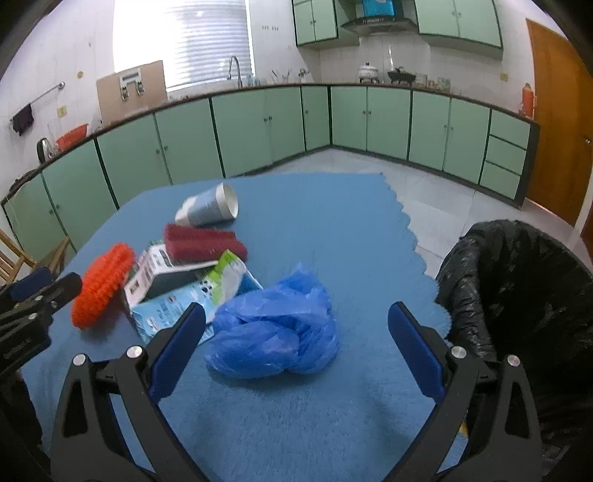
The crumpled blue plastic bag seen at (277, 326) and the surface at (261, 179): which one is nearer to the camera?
The crumpled blue plastic bag seen at (277, 326).
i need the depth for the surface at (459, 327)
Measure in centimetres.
13 centimetres.
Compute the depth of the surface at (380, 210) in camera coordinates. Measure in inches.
11 inches.
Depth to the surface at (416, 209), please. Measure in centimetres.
123 centimetres.
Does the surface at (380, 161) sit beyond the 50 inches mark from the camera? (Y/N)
Y.
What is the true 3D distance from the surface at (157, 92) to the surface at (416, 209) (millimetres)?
1946 millimetres.
